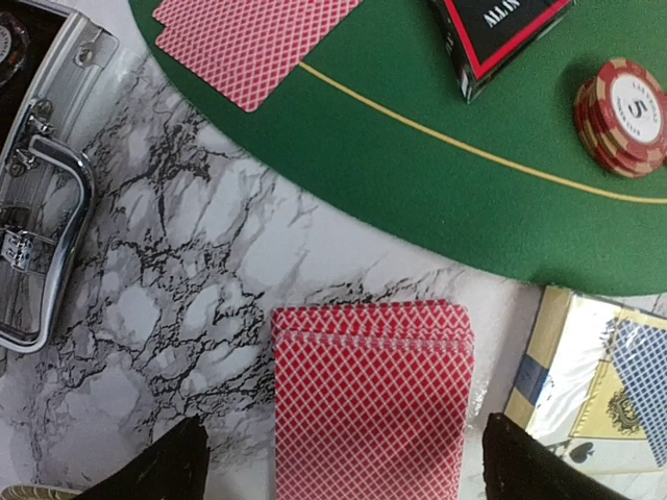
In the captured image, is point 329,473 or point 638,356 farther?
point 638,356

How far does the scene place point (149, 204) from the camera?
0.402 ft

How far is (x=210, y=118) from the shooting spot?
116mm

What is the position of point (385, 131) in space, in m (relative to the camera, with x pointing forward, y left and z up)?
(0.111, -0.015, 0.041)

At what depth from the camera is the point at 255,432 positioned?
12.4 centimetres

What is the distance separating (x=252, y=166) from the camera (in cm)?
11.8

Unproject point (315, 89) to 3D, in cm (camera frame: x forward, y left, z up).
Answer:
(11.2, 0.9, 5.8)

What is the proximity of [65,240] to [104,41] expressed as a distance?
90 mm

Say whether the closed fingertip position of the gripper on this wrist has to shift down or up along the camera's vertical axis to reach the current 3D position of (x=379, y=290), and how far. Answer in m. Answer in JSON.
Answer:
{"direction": "up", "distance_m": 0.042}

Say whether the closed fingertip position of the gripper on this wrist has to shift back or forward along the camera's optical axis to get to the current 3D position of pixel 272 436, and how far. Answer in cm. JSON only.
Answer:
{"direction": "forward", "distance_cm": 3.0}

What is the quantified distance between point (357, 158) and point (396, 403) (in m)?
0.08

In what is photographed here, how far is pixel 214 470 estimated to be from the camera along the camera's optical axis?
5.01 inches

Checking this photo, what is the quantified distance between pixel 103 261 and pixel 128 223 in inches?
0.86

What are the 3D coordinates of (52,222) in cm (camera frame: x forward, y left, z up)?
(12.9, 13.7, 1.7)

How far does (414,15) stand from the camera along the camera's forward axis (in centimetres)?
10.6

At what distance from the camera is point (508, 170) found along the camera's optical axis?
0.11m

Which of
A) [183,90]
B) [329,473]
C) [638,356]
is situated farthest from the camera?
[183,90]

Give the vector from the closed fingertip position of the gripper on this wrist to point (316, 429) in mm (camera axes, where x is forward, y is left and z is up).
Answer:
(14, 9, -4)

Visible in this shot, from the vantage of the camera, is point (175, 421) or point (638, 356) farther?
point (175, 421)

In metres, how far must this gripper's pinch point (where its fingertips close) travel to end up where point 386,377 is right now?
0.02

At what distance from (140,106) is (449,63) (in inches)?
4.82

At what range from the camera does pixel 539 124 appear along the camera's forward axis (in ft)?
0.34

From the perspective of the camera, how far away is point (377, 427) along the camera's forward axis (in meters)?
0.10

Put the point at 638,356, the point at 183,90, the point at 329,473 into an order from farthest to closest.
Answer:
the point at 183,90 → the point at 638,356 → the point at 329,473

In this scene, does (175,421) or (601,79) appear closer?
(601,79)

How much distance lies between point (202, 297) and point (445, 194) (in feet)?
0.30
